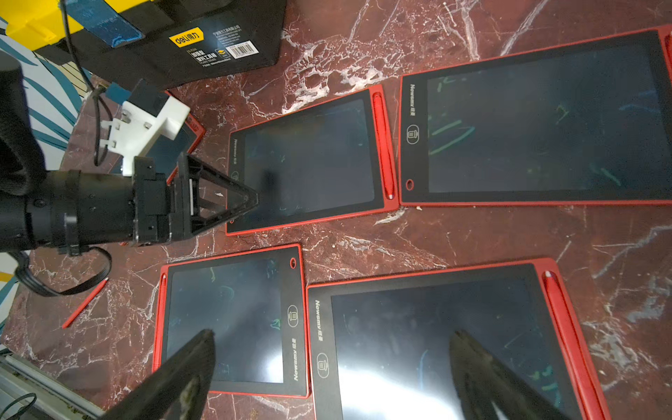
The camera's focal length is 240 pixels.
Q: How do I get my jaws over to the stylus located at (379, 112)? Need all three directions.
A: Roughly 54 mm to the right, 57 mm up and 227 mm forward.
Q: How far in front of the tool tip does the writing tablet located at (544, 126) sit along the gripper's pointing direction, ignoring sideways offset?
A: Close to 160 mm.
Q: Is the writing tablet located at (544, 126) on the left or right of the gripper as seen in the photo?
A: The answer is right.
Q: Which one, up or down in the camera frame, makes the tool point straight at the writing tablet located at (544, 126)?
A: Go up.
